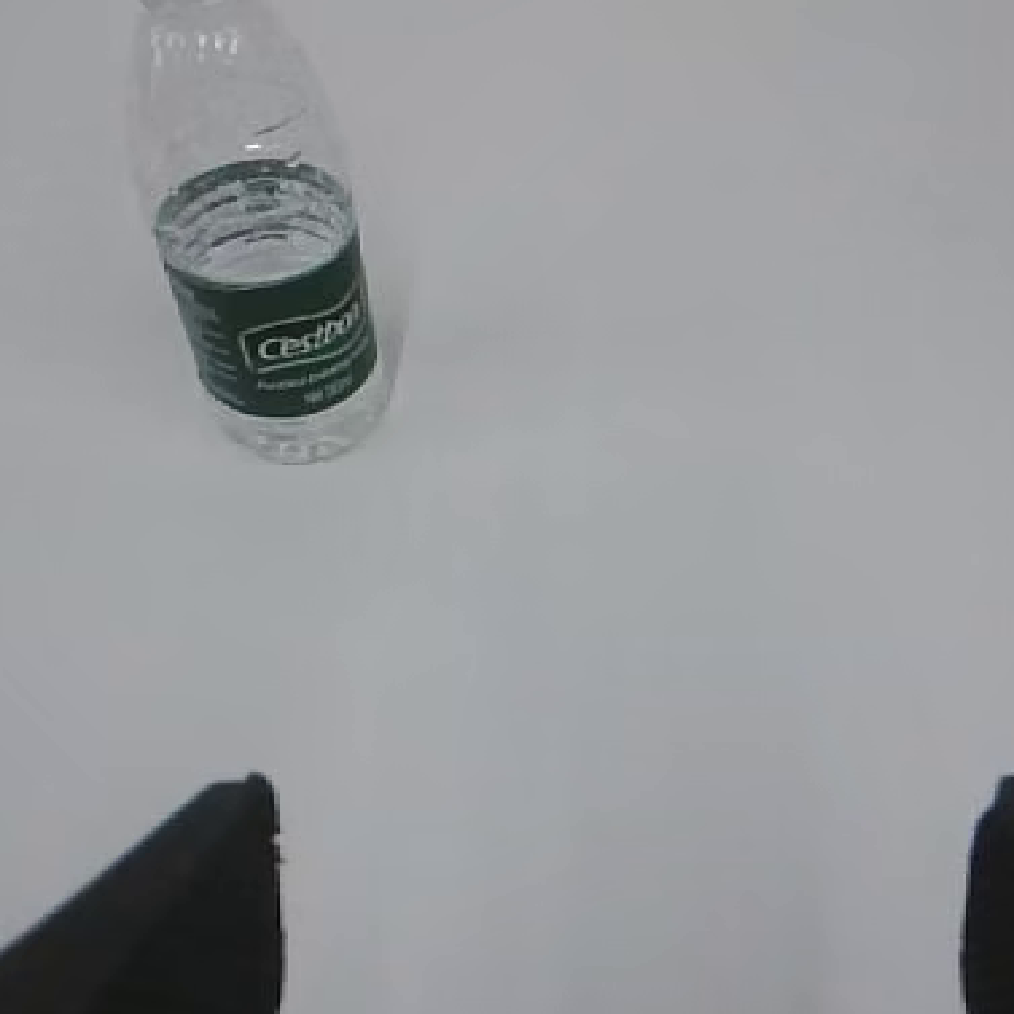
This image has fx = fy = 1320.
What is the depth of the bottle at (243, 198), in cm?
36.9
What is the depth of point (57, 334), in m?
0.473
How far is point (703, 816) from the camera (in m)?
0.360
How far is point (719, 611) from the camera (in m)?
0.403
